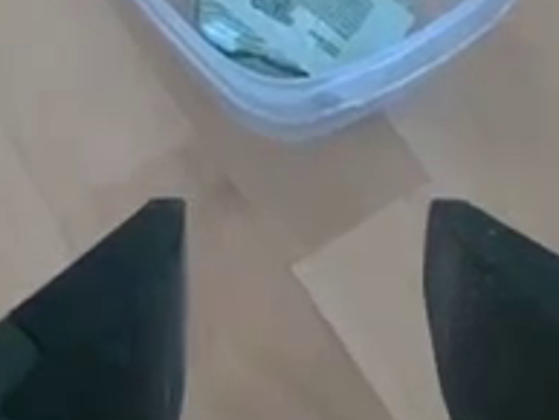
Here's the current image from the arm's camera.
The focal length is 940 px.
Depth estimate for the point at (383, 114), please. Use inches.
10.7
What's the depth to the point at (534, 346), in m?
0.081
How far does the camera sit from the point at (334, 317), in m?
0.249
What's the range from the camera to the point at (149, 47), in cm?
28.1
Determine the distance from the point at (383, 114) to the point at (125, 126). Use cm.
7.4
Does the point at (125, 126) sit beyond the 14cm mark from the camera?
Yep.
